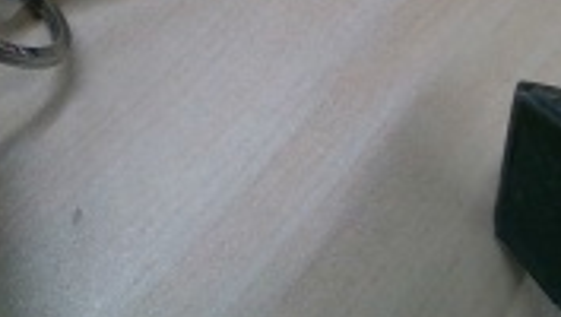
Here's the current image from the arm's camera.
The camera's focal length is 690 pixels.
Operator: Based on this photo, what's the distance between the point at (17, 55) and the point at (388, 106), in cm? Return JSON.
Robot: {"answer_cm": 6.0}
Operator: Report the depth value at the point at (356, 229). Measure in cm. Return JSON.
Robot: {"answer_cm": 10.6}
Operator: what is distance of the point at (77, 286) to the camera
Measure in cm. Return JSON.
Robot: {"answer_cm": 9.6}
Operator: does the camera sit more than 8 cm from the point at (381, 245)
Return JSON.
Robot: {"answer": true}
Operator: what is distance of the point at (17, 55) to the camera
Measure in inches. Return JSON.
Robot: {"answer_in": 3.9}
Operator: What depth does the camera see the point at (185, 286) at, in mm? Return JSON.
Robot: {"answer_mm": 99}
